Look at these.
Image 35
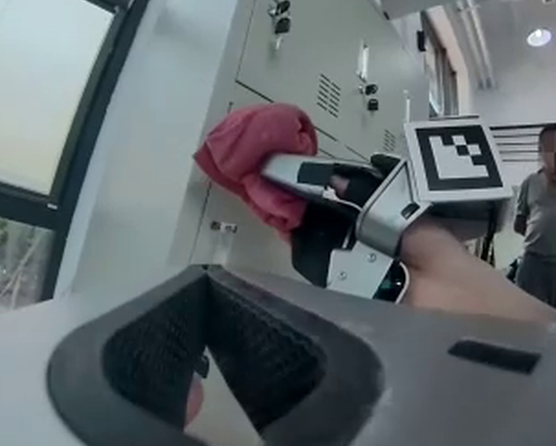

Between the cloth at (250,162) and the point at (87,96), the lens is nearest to the cloth at (250,162).
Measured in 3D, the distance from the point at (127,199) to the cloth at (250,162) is 29.6 centimeters.
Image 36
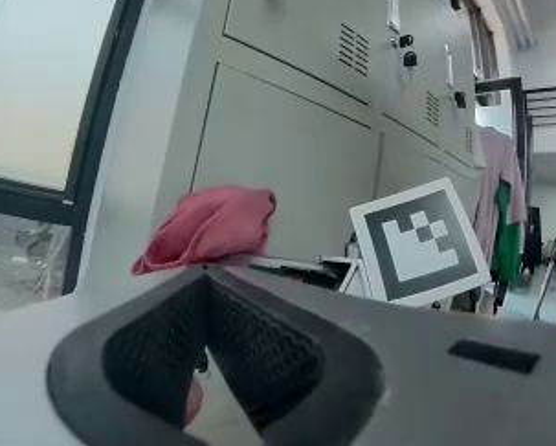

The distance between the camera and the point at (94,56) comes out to 63.9 centimeters.
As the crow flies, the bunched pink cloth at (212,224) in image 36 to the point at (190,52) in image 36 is 15.6 centimeters.
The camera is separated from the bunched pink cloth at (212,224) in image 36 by 19.9 centimeters.
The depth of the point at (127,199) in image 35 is 42.5 centimeters.
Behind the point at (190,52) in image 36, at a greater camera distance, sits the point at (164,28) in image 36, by 9.9 centimeters.
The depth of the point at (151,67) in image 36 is 32.0 centimeters.
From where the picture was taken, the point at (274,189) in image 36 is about 30.2 centimeters away.
